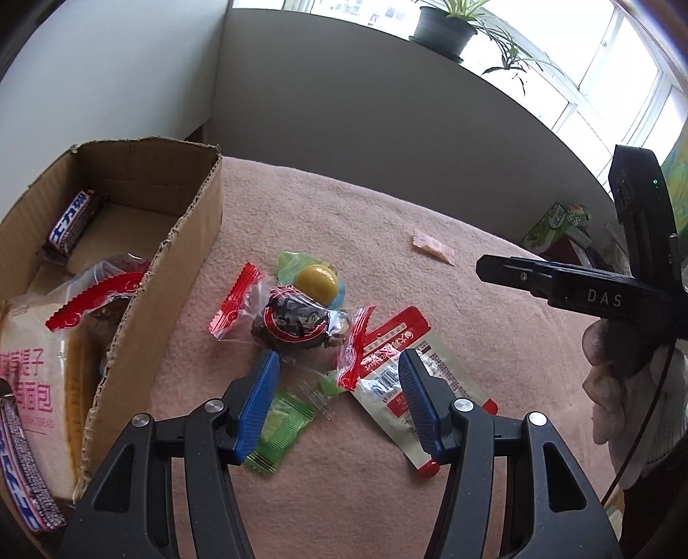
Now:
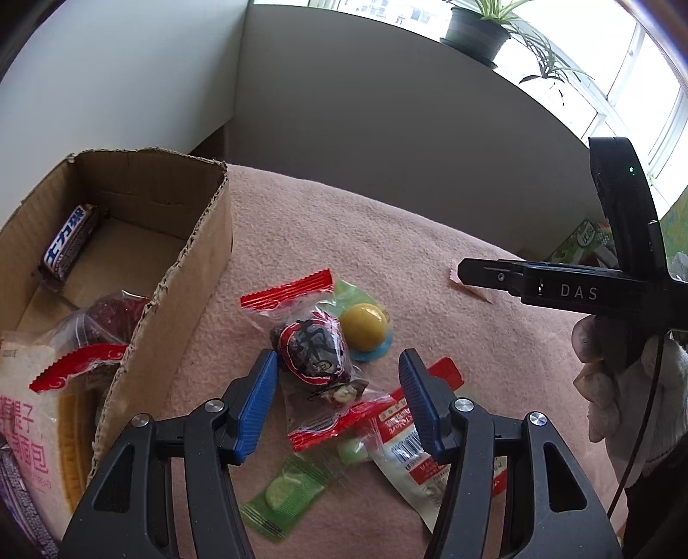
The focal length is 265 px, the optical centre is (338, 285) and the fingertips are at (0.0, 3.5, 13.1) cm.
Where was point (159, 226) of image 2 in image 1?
[155, 206]
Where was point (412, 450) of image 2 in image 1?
[388, 384]
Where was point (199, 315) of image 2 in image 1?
[195, 273]
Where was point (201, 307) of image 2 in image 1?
[197, 266]
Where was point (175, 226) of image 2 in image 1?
[171, 206]
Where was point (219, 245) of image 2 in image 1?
[213, 215]
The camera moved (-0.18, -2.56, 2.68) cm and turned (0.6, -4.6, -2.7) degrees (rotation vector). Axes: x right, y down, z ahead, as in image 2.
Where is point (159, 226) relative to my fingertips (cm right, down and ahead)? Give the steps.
Same point in image 1: (155, 206)
Lens distortion: too large to triangulate
Depth ≈ 15.1 cm
Right of the camera ≈ -12.6 cm
Down from the camera ≈ -4.1 cm
From the fingertips = (right, down, depth) - fingertips = (-12.6, -4.1, 15.1) - (0.0, 3.5, 13.1) = (-12.6, -7.6, 2.0) cm
Between the fingers? no
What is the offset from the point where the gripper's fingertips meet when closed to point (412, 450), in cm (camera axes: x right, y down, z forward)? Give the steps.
Same point in image 1: (388, 384)
Lens distortion: too large to triangulate
Depth ≈ 11.6 cm
Right of the camera ≈ 3.9 cm
Down from the camera ≈ 8.7 cm
From the fingertips = (right, down, depth) - fingertips = (3.9, 8.7, 11.6) - (0.0, 3.5, 13.1) = (3.9, 5.2, -1.5) cm
Between the fingers? no
